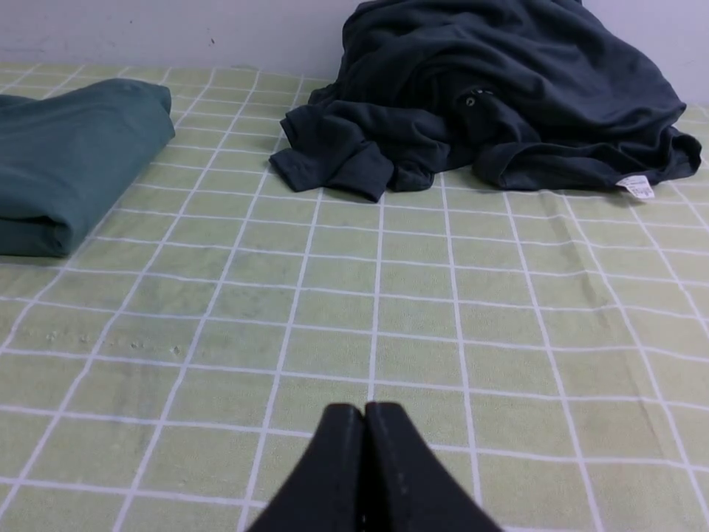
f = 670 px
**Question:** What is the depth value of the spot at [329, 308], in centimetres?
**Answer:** 39.2

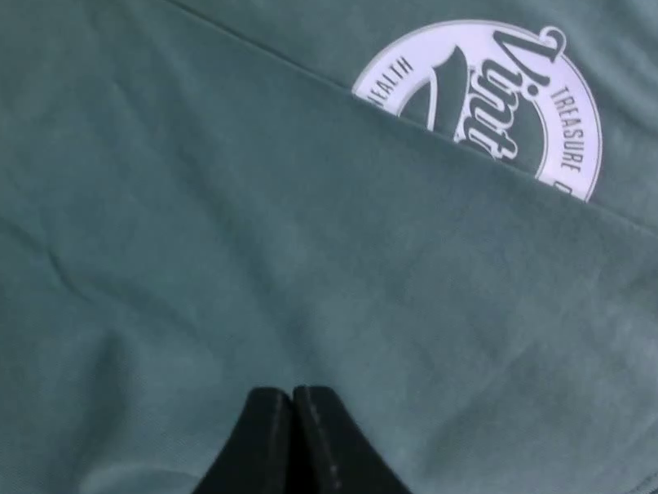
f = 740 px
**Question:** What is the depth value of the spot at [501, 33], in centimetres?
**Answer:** 25.7

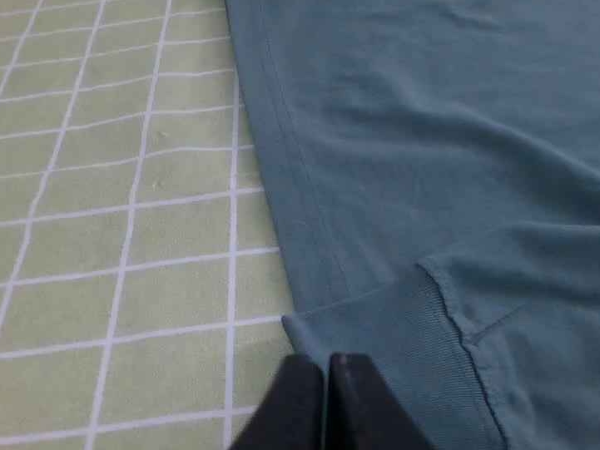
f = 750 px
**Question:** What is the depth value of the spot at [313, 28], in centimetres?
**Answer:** 46.2

